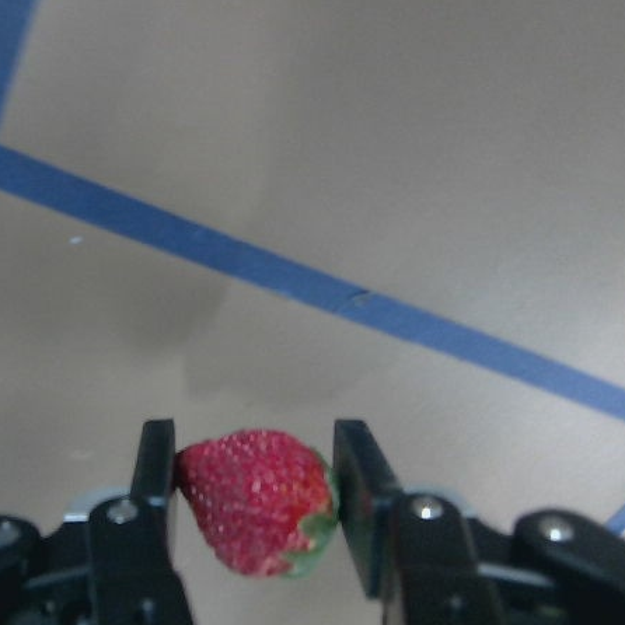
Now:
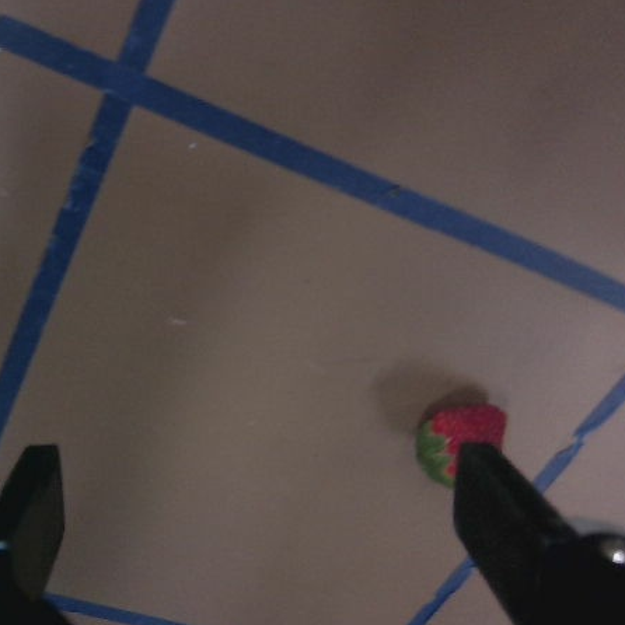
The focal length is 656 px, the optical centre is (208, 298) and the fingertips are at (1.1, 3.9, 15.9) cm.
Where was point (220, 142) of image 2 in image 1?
[115, 235]
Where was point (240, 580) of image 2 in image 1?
out of view
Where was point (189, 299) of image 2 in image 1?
[89, 432]
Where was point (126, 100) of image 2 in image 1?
out of view
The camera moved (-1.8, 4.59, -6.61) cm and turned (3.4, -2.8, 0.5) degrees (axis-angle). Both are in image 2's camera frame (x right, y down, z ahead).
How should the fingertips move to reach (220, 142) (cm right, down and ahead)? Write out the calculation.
In image 1: (115, 235)
Lens distortion: small
With the camera's turn undone = (115, 235) rotated by (-3.4, 2.8, -0.5) degrees = (147, 275)
Disparity in y = 275 - 142 = 133 px
Pixels from centre = 275 - 298 = -23 px
Depth = (focal length * move down - pixels from centre * move ahead) / disparity = (656 * 4.59 - (-23) * (-6.61)) / 133 = (3011.04 - 152.03) / 133 = 2859.01 / 133 = 21.5 cm
Right of the camera = (x - centre x) * depth / focal length = (220 - 208) * 21.5 / 656 = 0.4 cm
Down from the camera = (y - centre y) * depth / focal length = (142 - 298) * 21.5 / 656 = -5.1 cm
From the fingertips = (right, down, depth) - fingertips = (0.4, -5.1, 21.5) - (1.1, 3.9, 15.9) = (-0.7, -9.0, 5.6) cm
Would the fingertips close on that exact spot? no
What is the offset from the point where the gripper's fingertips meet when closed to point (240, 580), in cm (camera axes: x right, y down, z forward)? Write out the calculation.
In image 1: out of view, so can't triangulate
Depth: about 31.4 cm
Right of the camera = (x - centre x) * depth / focal length = (240 - 208) * 31.4 / 656 = 1.5 cm
Down from the camera = (y - centre y) * depth / focal length = (580 - 298) * 31.4 / 656 = 13.5 cm
From the fingertips = (right, down, depth) - fingertips = (1.5, 13.5, 31.4) - (1.1, 3.9, 15.9) = (0.4, 9.6, 15.5) cm
Would the fingertips close on that exact spot? no
